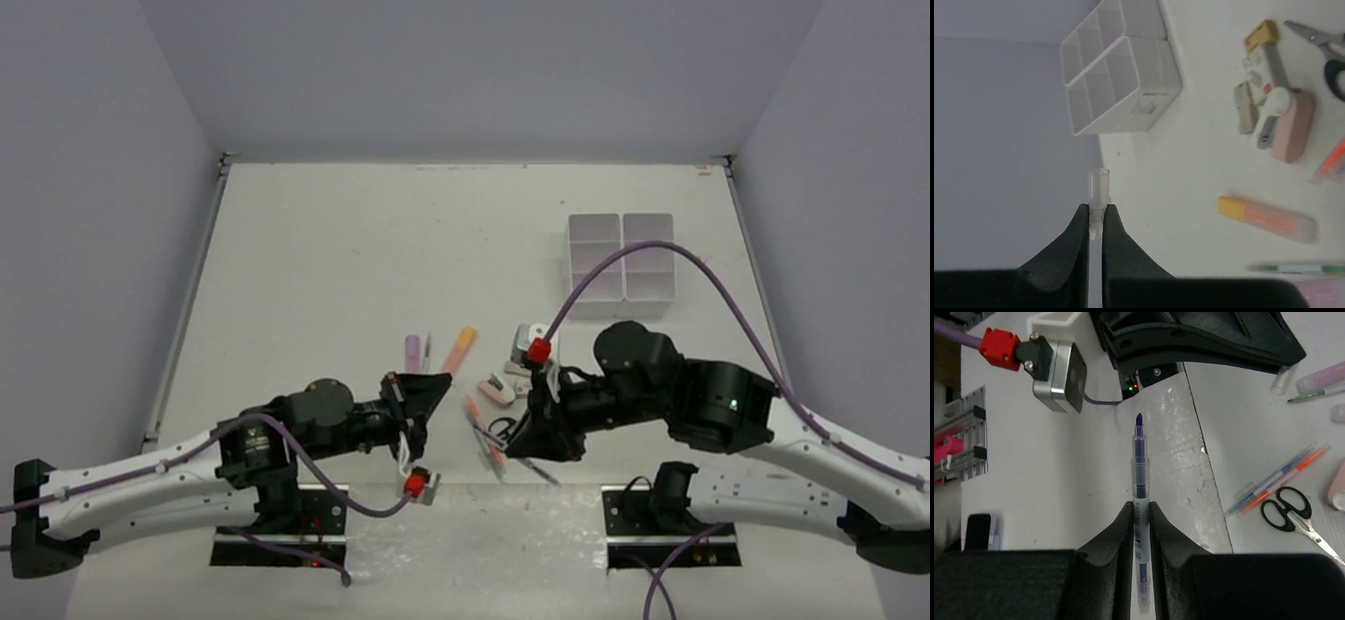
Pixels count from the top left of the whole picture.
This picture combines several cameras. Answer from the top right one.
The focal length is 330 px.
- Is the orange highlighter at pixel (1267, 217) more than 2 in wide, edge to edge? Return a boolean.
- False
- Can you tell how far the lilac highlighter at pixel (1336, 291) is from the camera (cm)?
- Roughly 26.7 cm from the viewpoint.
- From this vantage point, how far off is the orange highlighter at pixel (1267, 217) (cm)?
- It's 32.5 cm away.
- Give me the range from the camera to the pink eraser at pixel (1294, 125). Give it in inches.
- The pink eraser at pixel (1294, 125) sits about 11.1 in away.
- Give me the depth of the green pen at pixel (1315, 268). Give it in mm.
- The green pen at pixel (1315, 268) sits about 286 mm away.
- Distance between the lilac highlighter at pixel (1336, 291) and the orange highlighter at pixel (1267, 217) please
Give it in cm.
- Close to 8.4 cm.
